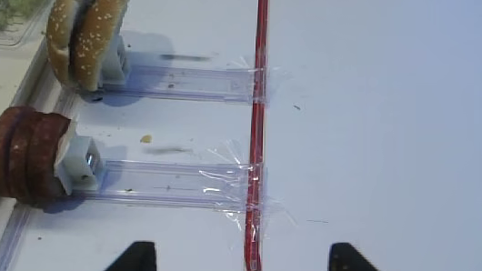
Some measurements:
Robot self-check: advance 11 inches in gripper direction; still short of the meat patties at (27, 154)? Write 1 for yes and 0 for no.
0

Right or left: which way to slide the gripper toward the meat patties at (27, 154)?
left

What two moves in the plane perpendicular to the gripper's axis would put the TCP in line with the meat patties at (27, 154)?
left by 5.3 inches, down by 1.4 inches

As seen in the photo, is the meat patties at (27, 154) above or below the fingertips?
above

